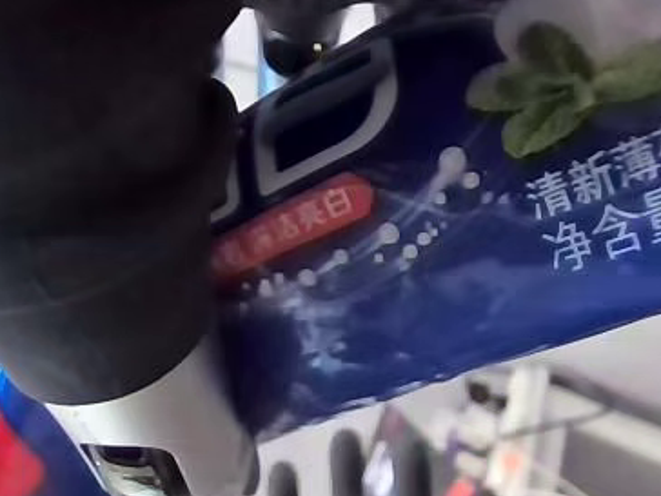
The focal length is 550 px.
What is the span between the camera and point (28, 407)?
0.09 m

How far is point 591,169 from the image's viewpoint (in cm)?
7.5

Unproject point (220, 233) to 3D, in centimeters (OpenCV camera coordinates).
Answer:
(-1.7, -0.2, 8.3)

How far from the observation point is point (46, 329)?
58 mm

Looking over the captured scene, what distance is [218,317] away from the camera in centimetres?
7.9

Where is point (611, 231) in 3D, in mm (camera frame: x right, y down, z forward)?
(35, -2, 75)

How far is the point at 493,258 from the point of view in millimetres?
77

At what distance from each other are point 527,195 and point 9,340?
6.7cm

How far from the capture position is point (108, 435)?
7.3 centimetres

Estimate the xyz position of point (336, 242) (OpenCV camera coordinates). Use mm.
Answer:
(1, -1, 80)

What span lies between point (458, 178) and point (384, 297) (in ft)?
0.06

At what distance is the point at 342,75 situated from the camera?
3.23 inches

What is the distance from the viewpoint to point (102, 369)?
0.210 feet

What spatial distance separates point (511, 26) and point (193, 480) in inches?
3.15

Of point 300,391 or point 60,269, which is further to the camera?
point 300,391

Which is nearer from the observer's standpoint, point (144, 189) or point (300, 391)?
point (144, 189)

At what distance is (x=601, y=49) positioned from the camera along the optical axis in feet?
0.25

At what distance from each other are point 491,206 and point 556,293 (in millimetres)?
14

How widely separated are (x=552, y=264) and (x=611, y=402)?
1.08 m

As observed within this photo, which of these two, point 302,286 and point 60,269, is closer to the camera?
point 60,269

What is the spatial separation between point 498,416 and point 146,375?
100.7 cm
